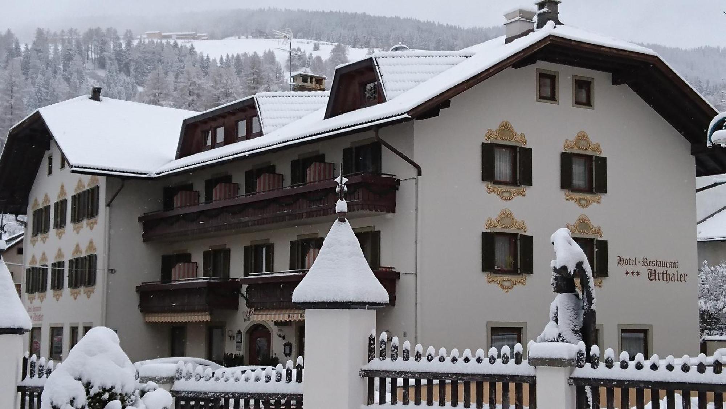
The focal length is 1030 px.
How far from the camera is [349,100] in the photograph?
3122 cm

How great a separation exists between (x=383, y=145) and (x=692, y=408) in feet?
54.9

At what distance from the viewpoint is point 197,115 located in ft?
125

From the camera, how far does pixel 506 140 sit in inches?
1119

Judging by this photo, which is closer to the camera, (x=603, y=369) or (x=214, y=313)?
(x=603, y=369)

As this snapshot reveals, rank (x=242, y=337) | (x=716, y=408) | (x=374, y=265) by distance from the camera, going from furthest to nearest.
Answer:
(x=242, y=337)
(x=374, y=265)
(x=716, y=408)

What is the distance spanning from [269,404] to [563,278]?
12.6 feet

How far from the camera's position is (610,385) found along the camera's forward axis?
9852mm

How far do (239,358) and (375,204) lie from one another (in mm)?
8939

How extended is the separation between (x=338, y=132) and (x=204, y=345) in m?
11.3

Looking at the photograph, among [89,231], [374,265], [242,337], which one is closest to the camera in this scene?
[374,265]

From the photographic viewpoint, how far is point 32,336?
148 feet

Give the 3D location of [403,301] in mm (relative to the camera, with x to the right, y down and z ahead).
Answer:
(1069, 2528, 26891)

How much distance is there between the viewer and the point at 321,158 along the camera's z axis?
3067 centimetres

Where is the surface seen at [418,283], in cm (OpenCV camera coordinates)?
(143, 204, 2655)

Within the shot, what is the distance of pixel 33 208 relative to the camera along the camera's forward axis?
46812mm

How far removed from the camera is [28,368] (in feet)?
50.8

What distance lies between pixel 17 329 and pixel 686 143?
22.9 metres

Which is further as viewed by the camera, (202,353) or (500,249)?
(202,353)

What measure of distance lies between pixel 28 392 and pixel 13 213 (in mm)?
34475

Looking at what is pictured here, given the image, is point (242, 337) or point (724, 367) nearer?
point (724, 367)

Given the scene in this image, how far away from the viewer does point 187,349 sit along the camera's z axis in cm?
3669

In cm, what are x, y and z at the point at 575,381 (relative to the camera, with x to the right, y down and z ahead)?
(208, 173, 1002)
